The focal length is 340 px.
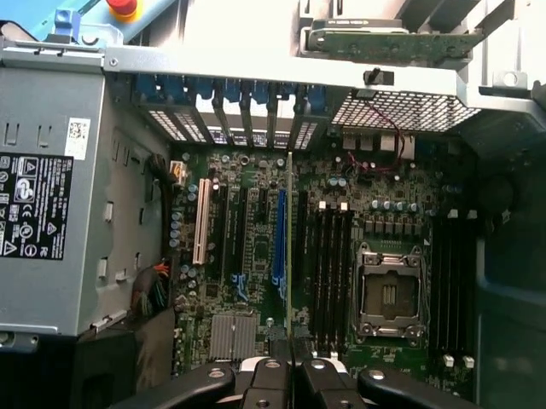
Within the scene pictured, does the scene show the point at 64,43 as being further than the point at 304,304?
No

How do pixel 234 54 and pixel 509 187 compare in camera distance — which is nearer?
pixel 234 54

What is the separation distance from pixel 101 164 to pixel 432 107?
0.253 m

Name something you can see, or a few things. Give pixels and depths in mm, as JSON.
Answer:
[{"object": "processor socket", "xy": [389, 294], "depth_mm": 346}, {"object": "grey power supply", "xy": [51, 204], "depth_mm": 204}]

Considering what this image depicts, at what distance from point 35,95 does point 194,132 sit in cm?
13.1

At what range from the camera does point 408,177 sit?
0.360 metres

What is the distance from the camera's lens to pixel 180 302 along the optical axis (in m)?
0.337

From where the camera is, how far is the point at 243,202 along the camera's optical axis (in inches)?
13.58

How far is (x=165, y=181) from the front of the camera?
303 millimetres

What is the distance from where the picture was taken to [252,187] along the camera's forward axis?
0.356m

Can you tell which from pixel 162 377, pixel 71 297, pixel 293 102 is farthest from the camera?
pixel 162 377

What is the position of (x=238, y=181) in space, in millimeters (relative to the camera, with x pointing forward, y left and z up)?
(357, 36, 29)

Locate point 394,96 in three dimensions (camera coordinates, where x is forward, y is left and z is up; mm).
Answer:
(256, -94, 86)

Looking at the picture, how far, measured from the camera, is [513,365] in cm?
29.5

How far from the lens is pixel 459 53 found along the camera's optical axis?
0.337m

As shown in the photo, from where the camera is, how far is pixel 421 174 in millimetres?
361

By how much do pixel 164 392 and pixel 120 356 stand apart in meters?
0.170

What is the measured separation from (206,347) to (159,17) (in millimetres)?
371
